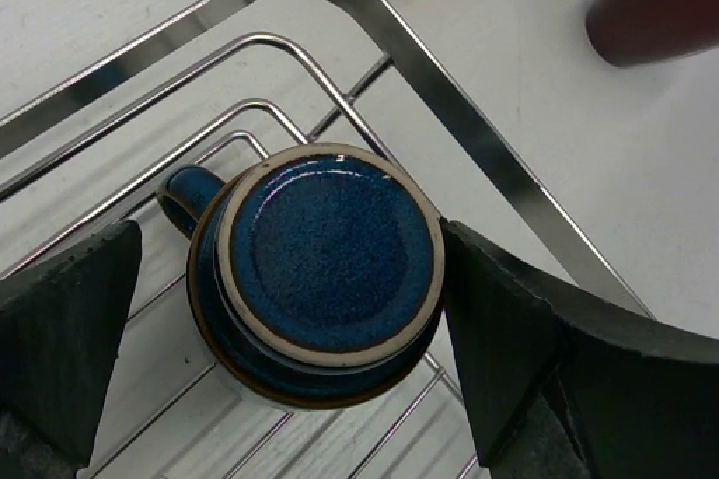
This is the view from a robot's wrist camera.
Q1. Is the dark brown mug at pixel <679, 2> at a distance of more than 0.3 metres from the gripper's fingertips, in a straight line?
A) Yes B) No
A1. B) No

Q2. When the dark brown mug at pixel <679, 2> is moved to the blue mug at pixel <314, 271>, is the motion up or down in the image?
A) up B) down
A2. B) down

Q3. is the dark brown mug at pixel <679, 2> left or right of the blue mug at pixel <314, 271> in this picture?
A) left B) right
A3. B) right

Q4. In camera depth, does carrying the dark brown mug at pixel <679, 2> to the blue mug at pixel <314, 271> take it farther from the lens or closer to the lens?
A) farther B) closer
A4. B) closer

